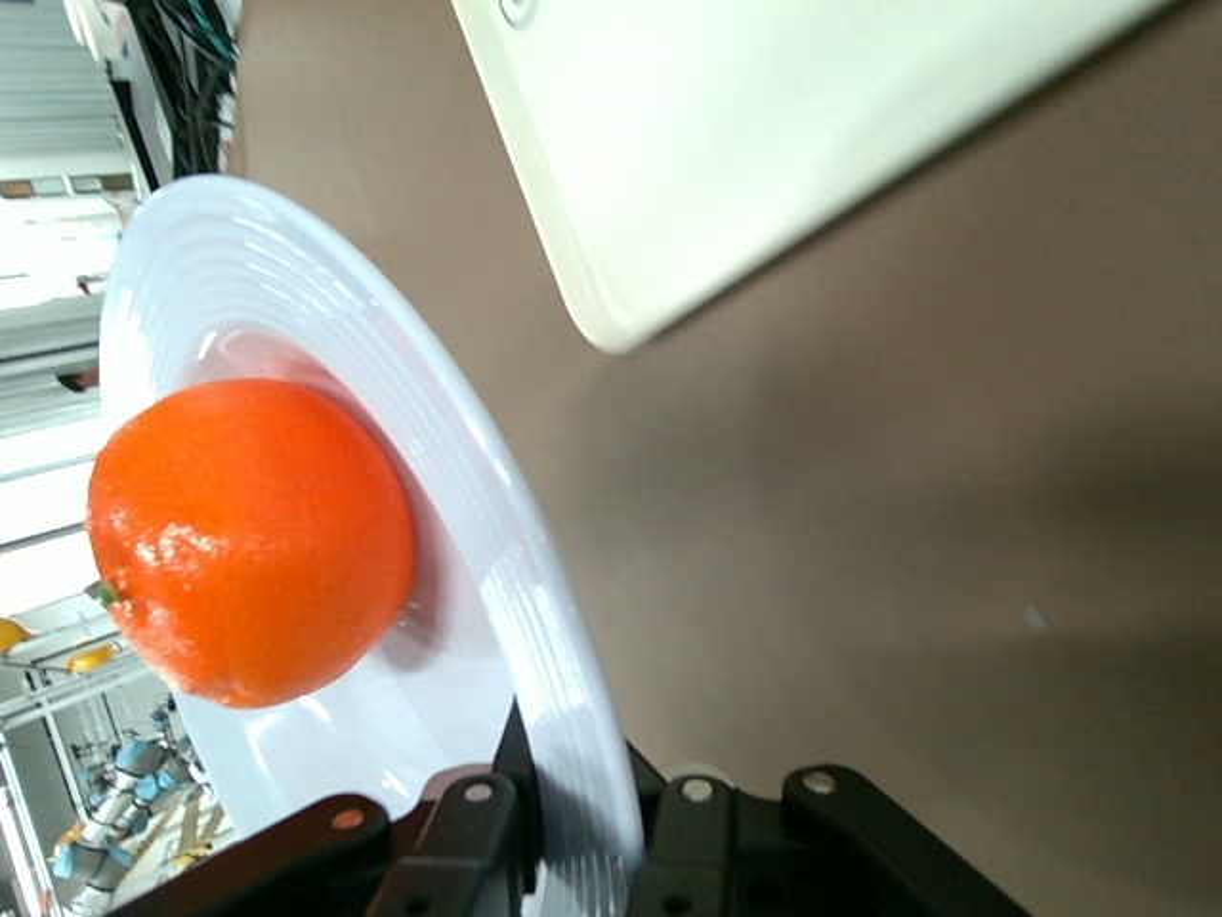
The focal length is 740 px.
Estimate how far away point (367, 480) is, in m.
0.152
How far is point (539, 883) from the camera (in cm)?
12.3
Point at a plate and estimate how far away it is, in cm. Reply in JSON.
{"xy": [231, 281], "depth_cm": 14.3}
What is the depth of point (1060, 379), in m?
0.196
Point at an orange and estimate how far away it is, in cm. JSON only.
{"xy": [249, 520], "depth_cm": 13.8}
